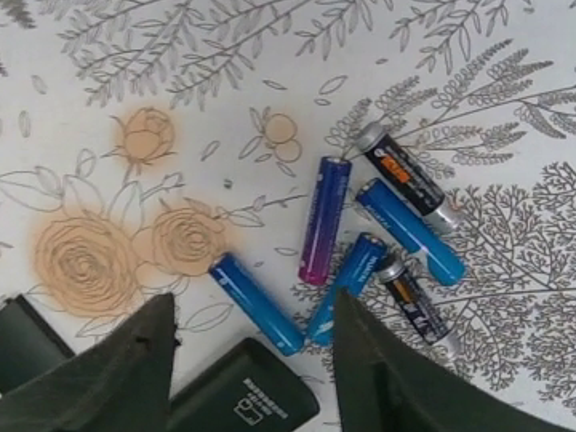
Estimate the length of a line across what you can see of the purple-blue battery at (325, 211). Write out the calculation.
Real size ≈ 4.4 cm
Endpoints: (311, 284), (336, 158)
Size in pixels = √((336 − 311)² + (284 − 158)²) = 128 px
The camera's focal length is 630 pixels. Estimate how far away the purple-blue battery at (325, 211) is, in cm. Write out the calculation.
Depth = focal length × real size ÷ size in pixels = 630 × 4.4 ÷ 128 = 21.7 cm
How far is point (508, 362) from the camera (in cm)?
22.4
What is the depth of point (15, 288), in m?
0.24
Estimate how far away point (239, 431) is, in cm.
23.4
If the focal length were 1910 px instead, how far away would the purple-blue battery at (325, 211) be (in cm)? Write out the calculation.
Depth = focal length × real size ÷ size in pixels = 1910 × 4.4 ÷ 128 = 65.7 cm
